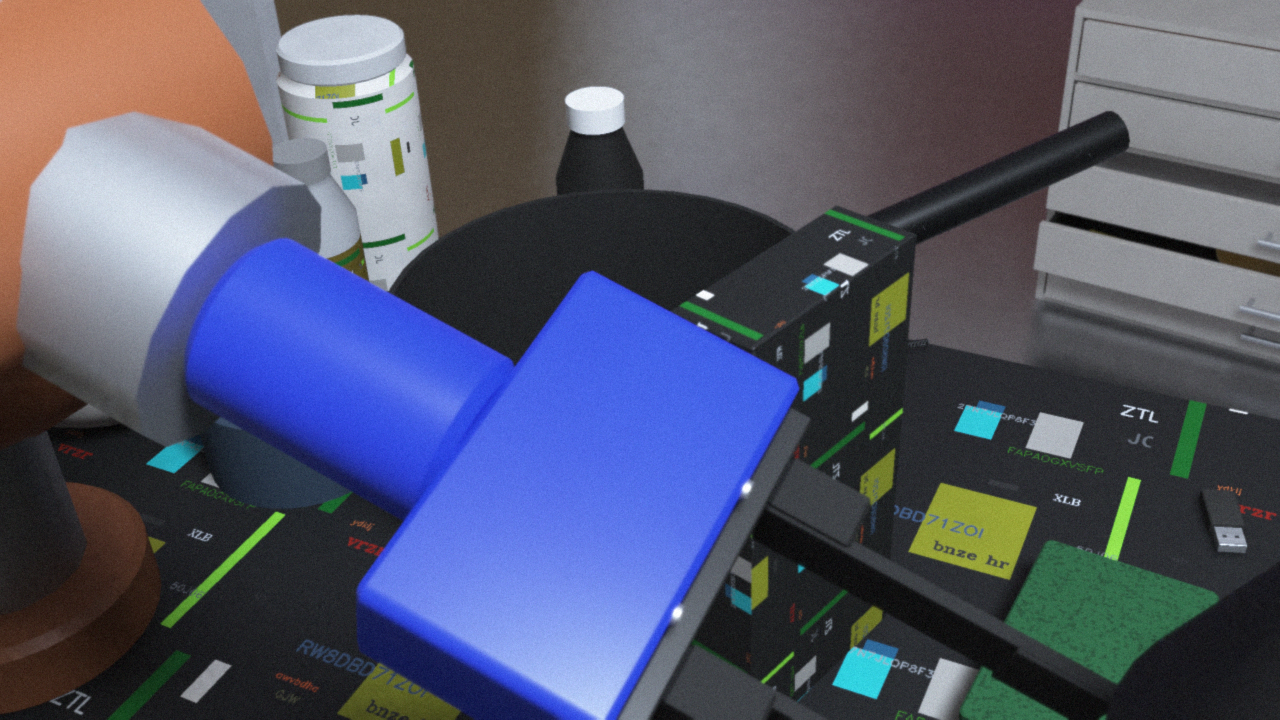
**Question:** Looking at this photo, what's the depth of the jar at [364, 130] (millimetres)?
**Answer:** 769

**Question:** Based on this photo, what's the distance between the USB stick at [1223, 519] and the jar at [364, 130] (millimetres)?
**Answer:** 484

**Question:** the USB stick at [1223, 519] further from lens than pixel [1039, 48]
**Answer:** No

**Question:** What depth does the camera see pixel [1095, 664] at (millimetres)?
**Answer:** 537

**Question:** I want to know how far pixel [1039, 48] is from pixel [646, 271]. Report lengths in millimetres.
**Answer:** 2890

**Question:** What's the distance from my viewpoint to pixel [873, 154] (millimetres)?
**Answer:** 2919

**Question:** Where along the depth axis is pixel [473, 472], counting from the camera (millimetres)?
**Answer:** 291

**Question:** Estimate the distance that separates pixel [179, 38] and pixel [873, 154]. Report lengths in millimetres.
**Answer:** 2687

